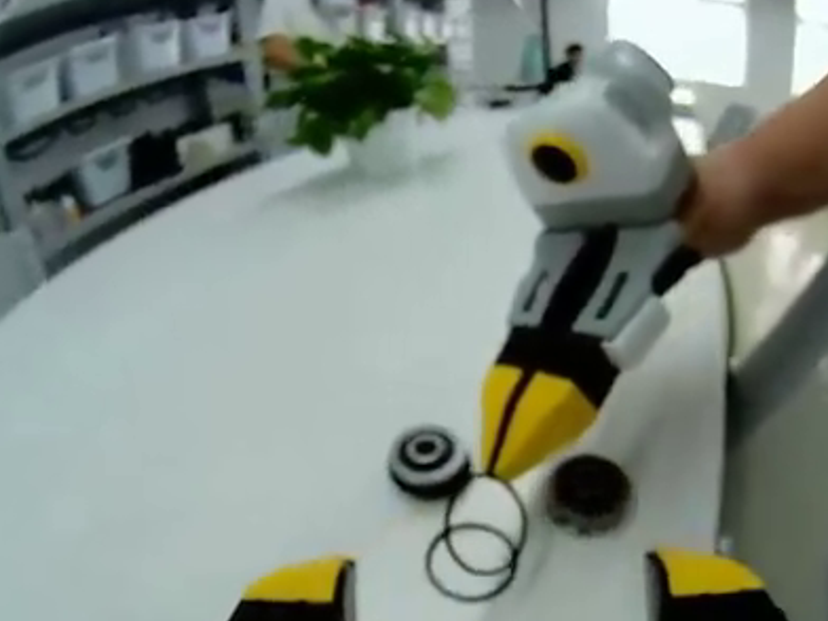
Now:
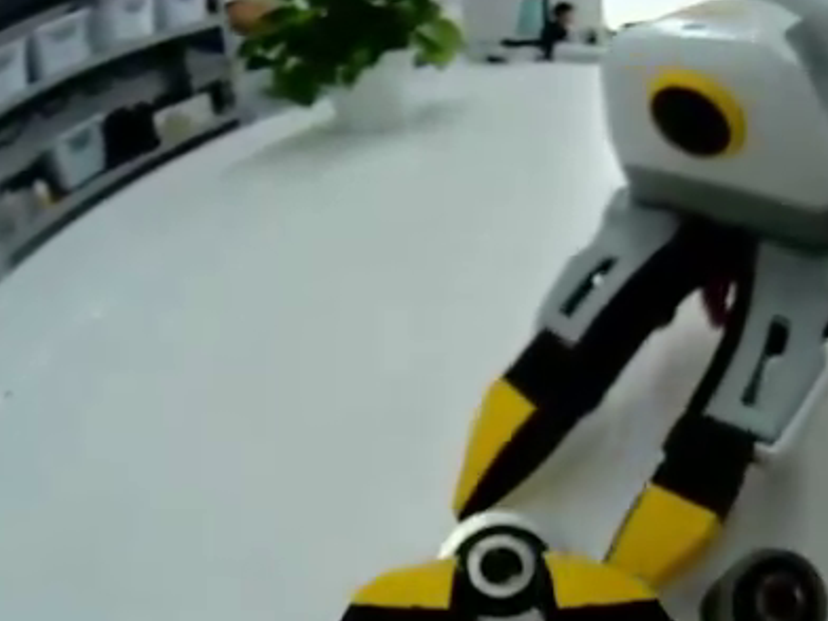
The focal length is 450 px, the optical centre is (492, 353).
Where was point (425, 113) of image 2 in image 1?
[429, 160]
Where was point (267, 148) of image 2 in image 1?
[286, 189]
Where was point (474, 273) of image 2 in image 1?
[441, 297]
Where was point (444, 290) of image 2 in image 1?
[419, 308]
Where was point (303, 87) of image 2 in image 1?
[320, 137]
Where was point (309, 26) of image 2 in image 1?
[325, 87]
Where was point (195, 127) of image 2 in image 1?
[216, 156]
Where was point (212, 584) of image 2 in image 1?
[252, 473]
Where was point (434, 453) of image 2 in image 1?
[398, 401]
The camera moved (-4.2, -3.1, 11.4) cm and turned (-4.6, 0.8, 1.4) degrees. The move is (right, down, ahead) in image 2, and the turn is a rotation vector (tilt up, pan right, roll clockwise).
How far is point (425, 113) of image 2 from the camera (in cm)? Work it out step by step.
In image 1: (429, 160)
Lens distortion: too large to triangulate
Depth by eye ≈ 71.3 cm
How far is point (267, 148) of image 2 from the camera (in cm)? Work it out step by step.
In image 1: (286, 189)
Lens distortion: too large to triangulate
Depth by eye ≈ 65.7 cm
